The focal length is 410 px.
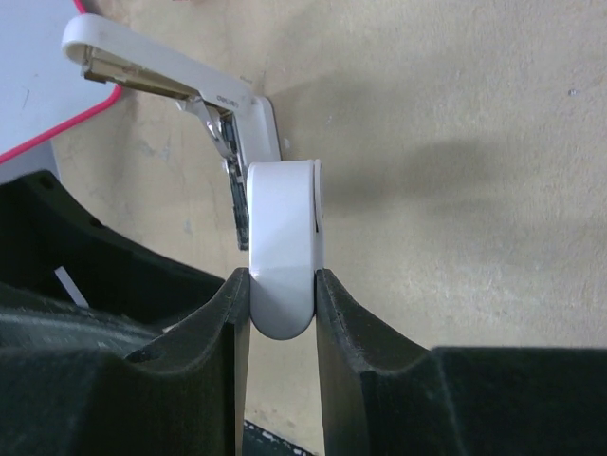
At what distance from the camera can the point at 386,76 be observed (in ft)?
0.676

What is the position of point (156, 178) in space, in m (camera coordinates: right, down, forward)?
(-0.141, -0.047, 0.389)

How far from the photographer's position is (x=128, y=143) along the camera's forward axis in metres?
0.415

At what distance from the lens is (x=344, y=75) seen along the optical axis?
22.2cm

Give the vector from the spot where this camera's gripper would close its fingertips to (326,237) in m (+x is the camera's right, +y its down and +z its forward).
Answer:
(0.021, -0.012, 0.106)

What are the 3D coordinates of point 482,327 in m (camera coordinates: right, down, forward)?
(0.085, 0.047, 0.199)

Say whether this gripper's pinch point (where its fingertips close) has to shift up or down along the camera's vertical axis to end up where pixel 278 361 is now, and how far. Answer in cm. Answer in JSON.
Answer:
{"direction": "down", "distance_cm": 8.5}

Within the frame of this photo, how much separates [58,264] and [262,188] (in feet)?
0.419

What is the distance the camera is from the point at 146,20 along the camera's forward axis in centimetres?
34.4

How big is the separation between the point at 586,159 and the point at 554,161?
0.035 ft

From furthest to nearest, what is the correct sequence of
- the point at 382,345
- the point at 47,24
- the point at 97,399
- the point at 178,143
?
the point at 47,24, the point at 178,143, the point at 382,345, the point at 97,399

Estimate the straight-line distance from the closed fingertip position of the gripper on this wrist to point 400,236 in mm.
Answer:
92

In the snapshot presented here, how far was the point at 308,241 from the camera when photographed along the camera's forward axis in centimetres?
13.7

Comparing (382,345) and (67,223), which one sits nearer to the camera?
(382,345)

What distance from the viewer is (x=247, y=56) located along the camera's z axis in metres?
0.271

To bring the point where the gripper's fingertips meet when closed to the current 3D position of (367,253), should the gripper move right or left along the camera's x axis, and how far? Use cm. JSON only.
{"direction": "right", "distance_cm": 4.3}

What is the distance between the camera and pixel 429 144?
0.198 meters

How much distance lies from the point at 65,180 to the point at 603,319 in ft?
2.067

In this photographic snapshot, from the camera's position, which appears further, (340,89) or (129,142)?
(129,142)

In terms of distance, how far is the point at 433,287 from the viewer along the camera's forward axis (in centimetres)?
21.2

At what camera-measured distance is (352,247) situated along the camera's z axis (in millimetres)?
244

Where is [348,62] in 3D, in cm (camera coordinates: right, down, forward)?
(2.4, -8.7, 21.9)

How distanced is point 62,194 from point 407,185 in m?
0.176

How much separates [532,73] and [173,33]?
26.6cm

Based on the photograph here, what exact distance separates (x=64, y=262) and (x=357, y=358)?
18.4 cm

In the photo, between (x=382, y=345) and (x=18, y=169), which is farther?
(x=18, y=169)

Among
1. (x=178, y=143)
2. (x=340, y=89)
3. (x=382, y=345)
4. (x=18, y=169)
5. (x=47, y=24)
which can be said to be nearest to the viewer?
(x=382, y=345)
